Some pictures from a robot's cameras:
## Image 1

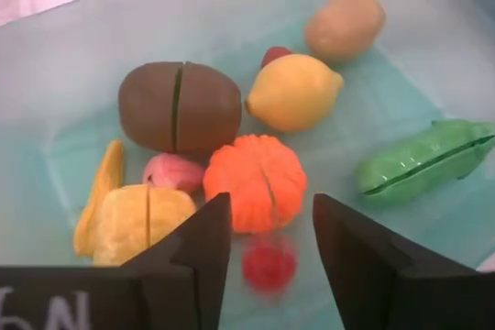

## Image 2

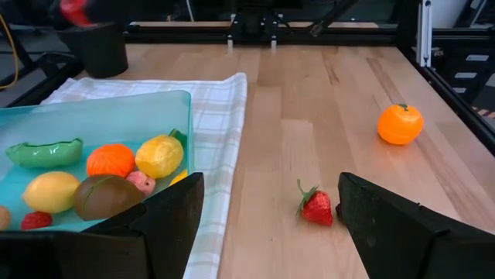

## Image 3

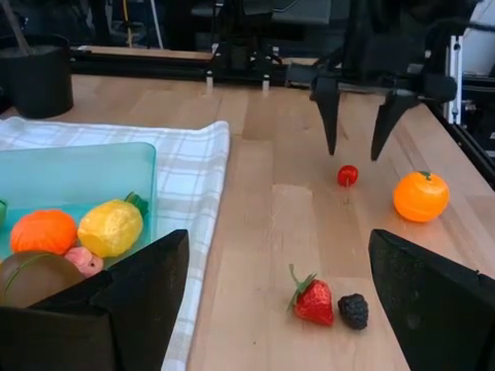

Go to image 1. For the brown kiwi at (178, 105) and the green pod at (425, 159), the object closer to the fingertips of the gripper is the brown kiwi.
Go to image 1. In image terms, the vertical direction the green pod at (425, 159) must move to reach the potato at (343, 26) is up.
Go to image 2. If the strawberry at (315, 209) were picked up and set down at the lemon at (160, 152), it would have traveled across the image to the left.
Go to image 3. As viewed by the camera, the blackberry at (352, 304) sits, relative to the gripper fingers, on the right.
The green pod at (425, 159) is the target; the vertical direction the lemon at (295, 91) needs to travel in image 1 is down.
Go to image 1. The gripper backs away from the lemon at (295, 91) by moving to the left.
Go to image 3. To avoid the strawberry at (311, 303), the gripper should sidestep left.
